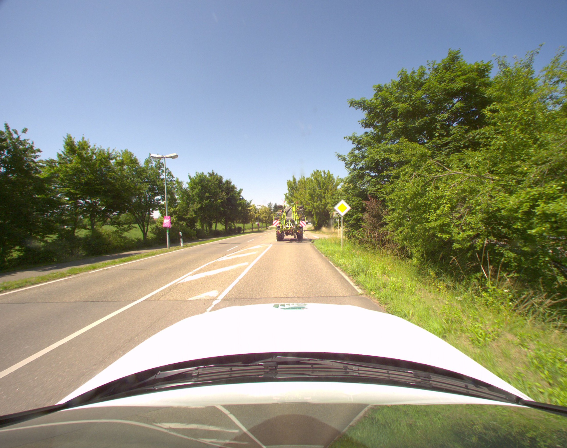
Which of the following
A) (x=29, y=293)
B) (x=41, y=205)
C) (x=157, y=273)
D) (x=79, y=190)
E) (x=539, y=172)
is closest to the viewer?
(x=539, y=172)

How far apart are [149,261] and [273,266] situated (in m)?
5.86

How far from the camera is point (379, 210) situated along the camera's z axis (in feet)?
27.4

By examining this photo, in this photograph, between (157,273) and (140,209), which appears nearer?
(157,273)

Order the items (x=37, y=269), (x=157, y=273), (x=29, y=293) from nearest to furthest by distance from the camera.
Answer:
(x=29, y=293) → (x=157, y=273) → (x=37, y=269)

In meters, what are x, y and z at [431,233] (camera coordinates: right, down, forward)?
(3.04, 0.22, 4.48)

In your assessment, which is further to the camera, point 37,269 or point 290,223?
point 290,223

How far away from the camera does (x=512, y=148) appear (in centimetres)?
364

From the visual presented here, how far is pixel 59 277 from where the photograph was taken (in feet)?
21.2

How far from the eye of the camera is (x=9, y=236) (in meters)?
10.1

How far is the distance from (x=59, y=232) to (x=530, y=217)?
21066 mm

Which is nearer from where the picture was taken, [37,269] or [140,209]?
[37,269]

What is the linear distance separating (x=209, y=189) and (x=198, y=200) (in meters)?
3.49

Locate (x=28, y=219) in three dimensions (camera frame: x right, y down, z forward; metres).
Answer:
(-13.28, -0.16, 10.90)

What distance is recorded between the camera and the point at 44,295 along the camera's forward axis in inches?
192

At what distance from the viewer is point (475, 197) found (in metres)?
3.90

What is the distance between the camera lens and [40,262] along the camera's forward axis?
10916 mm

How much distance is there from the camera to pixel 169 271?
714cm

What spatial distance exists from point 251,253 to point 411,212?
25.8 feet

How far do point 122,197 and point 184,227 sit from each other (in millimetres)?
8926

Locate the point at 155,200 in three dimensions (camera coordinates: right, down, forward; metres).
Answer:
(-14.45, -2.37, 23.24)

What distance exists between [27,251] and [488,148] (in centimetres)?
2118

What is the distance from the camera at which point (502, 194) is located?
3710 mm
